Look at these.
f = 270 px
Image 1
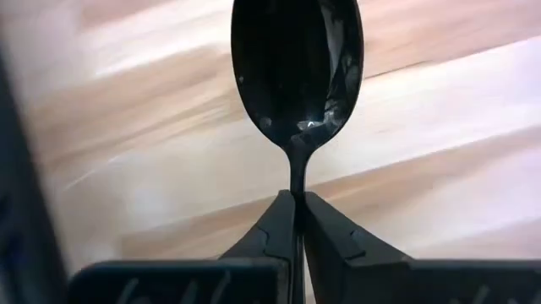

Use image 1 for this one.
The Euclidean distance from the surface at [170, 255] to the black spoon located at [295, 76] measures 0.121 metres.
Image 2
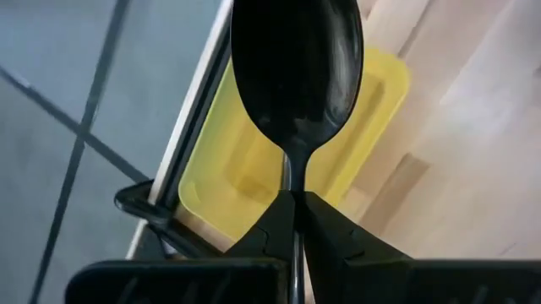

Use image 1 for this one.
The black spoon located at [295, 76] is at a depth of 0.092 metres.
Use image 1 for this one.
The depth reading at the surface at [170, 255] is 0.152 metres.
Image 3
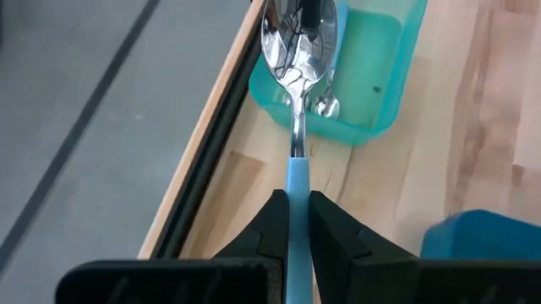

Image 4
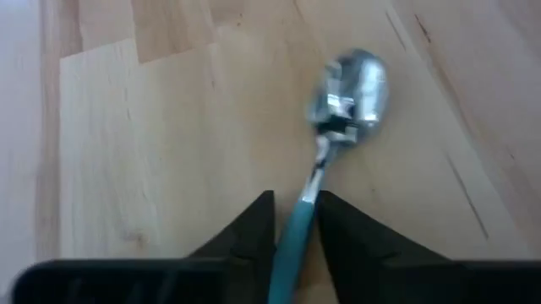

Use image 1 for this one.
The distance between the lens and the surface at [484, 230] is 0.146 metres.
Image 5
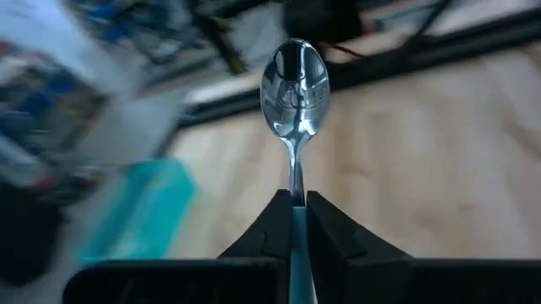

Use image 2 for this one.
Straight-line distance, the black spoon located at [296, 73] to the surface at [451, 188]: 0.213 metres.
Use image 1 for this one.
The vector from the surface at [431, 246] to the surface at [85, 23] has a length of 0.222 metres.
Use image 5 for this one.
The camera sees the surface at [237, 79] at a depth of 0.715 metres.
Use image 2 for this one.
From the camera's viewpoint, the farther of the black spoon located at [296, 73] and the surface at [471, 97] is the surface at [471, 97].
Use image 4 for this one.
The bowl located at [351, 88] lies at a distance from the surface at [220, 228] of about 0.062 metres.
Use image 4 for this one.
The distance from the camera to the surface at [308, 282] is 0.080 metres.
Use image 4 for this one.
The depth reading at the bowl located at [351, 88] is 0.086 metres.
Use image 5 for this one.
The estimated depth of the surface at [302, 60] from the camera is 0.115 metres.
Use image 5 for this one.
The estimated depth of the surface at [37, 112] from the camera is 3.384 metres.
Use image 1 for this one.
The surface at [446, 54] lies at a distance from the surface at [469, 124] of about 0.039 metres.
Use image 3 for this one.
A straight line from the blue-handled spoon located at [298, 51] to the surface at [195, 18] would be 1.541 metres long.
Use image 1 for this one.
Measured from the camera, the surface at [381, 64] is 0.143 metres away.
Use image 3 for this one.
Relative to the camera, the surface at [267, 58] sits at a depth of 0.107 metres.
